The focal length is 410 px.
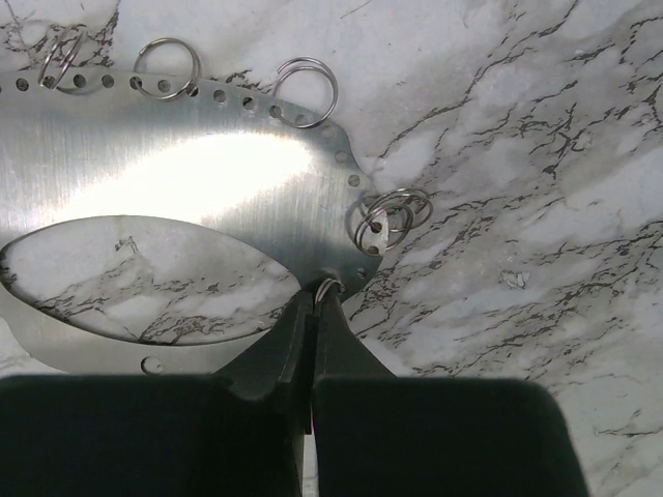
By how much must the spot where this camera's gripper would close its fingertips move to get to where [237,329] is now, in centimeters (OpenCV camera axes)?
(-3.2, 1.2, 1.2)

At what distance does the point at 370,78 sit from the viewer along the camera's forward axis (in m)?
0.14

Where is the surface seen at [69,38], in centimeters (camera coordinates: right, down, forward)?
(-9.2, -7.5, 14.0)

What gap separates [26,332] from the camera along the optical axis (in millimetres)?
161

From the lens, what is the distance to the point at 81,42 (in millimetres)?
140

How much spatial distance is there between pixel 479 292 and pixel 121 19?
6.41 inches

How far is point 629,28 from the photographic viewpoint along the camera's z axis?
0.14 m

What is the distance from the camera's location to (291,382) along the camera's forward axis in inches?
2.81

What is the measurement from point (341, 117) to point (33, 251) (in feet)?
0.42

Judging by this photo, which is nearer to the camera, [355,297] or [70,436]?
[70,436]

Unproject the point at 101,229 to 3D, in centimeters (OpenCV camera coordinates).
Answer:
(-8.9, -0.9, 15.3)

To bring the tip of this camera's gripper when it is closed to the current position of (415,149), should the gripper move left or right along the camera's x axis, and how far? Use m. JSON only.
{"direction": "right", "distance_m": 0.036}

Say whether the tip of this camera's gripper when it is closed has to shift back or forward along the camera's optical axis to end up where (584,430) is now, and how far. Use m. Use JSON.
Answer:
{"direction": "forward", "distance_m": 0.022}

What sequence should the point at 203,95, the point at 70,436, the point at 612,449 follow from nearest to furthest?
the point at 70,436, the point at 203,95, the point at 612,449

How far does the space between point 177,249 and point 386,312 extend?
8.4 cm

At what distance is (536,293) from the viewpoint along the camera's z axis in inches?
6.23

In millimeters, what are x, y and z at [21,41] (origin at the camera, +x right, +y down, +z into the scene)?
(-109, -74, 140)

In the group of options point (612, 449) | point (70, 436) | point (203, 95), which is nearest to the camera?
point (70, 436)

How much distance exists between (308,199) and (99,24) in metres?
0.09

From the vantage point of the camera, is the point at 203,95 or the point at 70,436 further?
the point at 203,95

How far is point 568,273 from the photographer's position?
0.16 meters

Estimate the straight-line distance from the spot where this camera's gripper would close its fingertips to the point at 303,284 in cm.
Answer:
1.2

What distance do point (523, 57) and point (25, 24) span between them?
173 mm

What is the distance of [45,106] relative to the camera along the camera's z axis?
0.14 metres

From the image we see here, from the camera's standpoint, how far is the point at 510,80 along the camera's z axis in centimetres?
14.2

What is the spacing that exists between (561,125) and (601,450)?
13.8 centimetres
